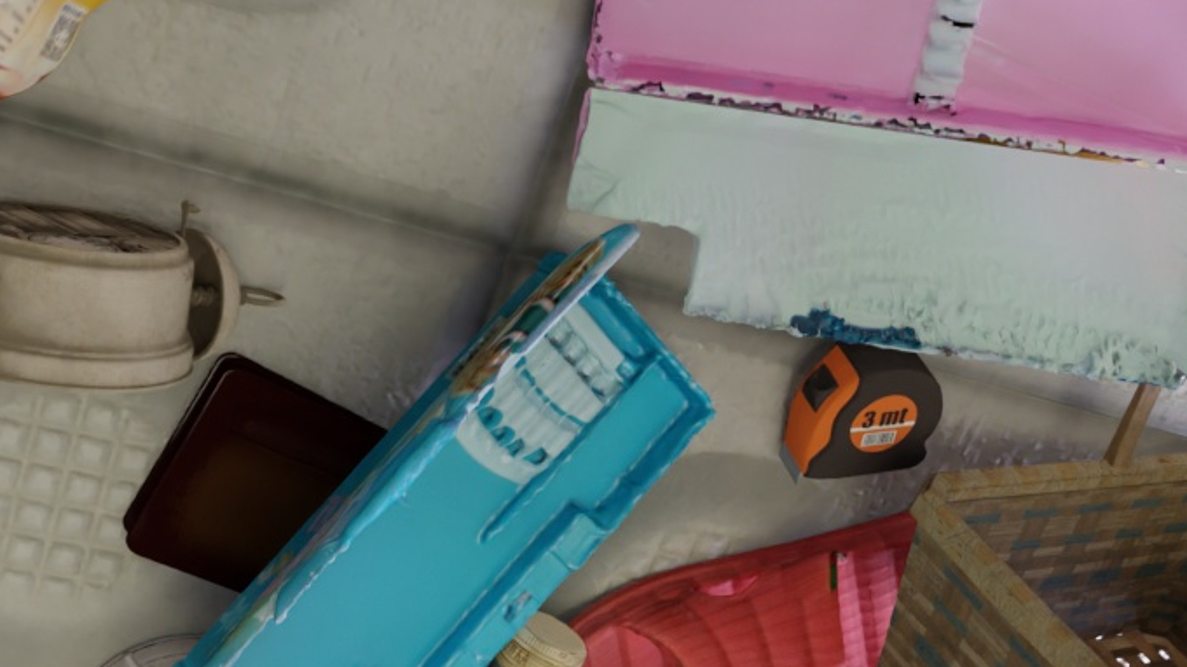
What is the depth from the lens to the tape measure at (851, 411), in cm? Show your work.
Opposite edges: (785, 411), (942, 410)
Physical span parallel to the image plane ≈ 6.5 cm
Span in pixels = √((942 - 785)² + (411 - 410)²) = 157 px
Focal length ≈ 1600 px
Depth = focal length · physical span / span in pixels = 1600 · 6.5 / 157 = 66.2 cm
